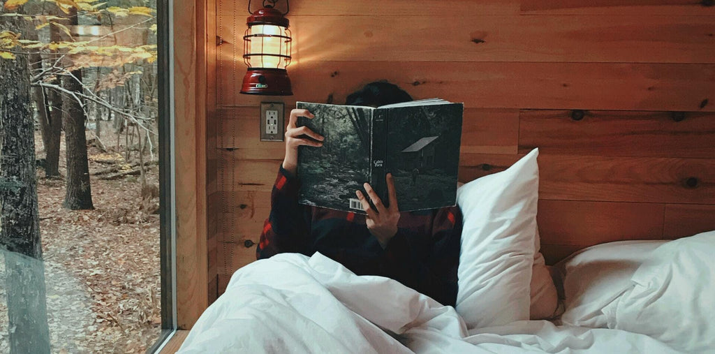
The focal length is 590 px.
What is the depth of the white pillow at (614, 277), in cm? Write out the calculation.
Opposite edges: (561, 322), (669, 241)
True span ≈ 32.6 cm
Span in the image = √((669 − 561)² + (322 − 241)²) = 135 px
Depth = focal length × true span / span in the image = 590 × 32.6 / 135 = 142.5 cm
